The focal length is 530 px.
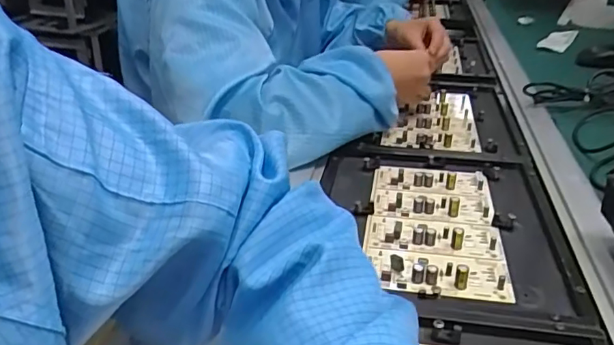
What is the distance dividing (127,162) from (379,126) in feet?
1.738

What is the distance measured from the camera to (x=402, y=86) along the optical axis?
2.484 feet

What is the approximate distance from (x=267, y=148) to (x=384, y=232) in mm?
230

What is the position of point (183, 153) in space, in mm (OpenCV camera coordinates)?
(-61, -9, 261)

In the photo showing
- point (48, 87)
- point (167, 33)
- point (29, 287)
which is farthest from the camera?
point (167, 33)

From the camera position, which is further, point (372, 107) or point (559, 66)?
point (559, 66)

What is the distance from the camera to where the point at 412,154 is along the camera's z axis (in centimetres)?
67.7

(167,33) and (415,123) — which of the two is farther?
(415,123)

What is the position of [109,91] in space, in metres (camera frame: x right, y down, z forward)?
(-0.100, -0.041, 0.270)

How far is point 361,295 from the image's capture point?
0.265 metres

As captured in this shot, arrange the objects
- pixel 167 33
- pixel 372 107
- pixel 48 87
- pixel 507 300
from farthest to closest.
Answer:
pixel 372 107, pixel 167 33, pixel 507 300, pixel 48 87

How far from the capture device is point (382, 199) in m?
0.579

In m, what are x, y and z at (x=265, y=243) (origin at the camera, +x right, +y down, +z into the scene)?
(-0.022, 0.038, 0.282)

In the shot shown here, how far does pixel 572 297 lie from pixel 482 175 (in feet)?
0.743

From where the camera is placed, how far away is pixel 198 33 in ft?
2.082

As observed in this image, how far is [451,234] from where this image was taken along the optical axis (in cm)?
50.8

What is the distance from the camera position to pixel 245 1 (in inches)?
26.72

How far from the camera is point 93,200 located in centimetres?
23.0

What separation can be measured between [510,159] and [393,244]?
0.241m

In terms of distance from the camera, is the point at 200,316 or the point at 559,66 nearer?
the point at 200,316

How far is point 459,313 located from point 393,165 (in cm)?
27.9

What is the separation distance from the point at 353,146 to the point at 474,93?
0.374m

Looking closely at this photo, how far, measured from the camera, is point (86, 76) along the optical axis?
268 mm
